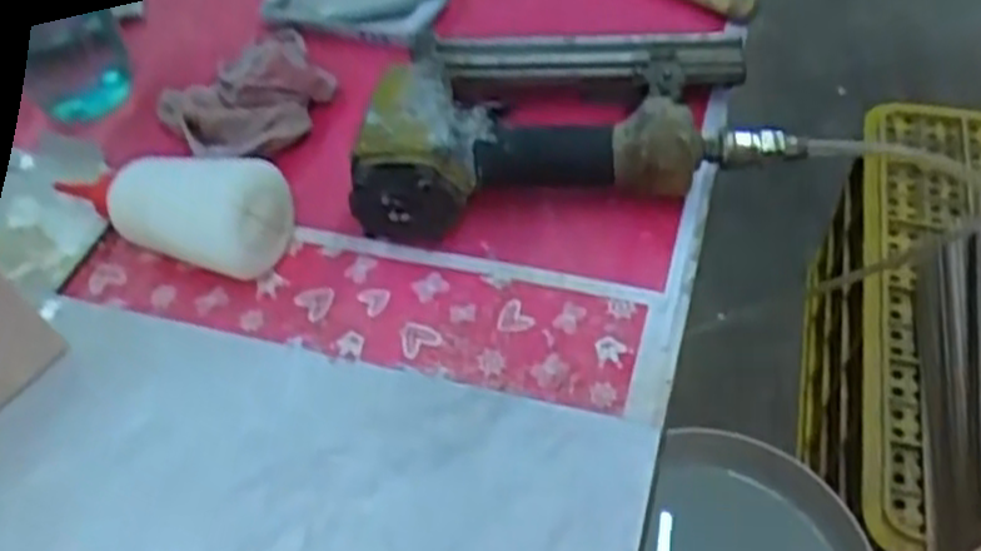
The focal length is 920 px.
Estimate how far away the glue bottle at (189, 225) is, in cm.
53.4
